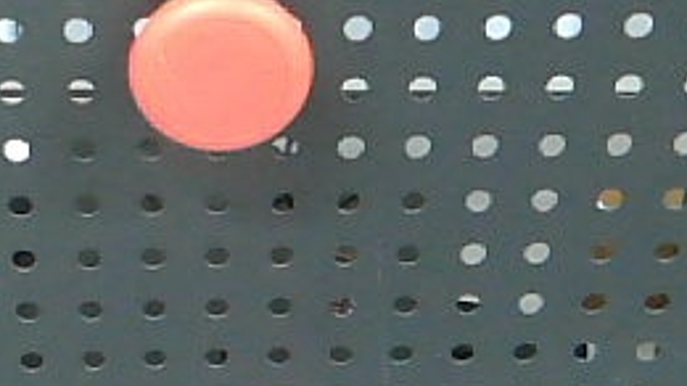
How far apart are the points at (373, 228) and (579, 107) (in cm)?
5.7
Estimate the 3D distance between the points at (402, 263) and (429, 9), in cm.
6.9
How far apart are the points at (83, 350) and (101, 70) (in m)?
0.08
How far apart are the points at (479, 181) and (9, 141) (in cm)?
11.2
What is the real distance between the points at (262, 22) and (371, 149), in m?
0.06
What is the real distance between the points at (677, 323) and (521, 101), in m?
0.08
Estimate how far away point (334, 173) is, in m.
0.31
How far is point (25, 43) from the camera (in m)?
0.29
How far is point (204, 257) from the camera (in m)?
0.32
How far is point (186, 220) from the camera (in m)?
0.32
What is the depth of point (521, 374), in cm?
34.1
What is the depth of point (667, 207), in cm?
31.8
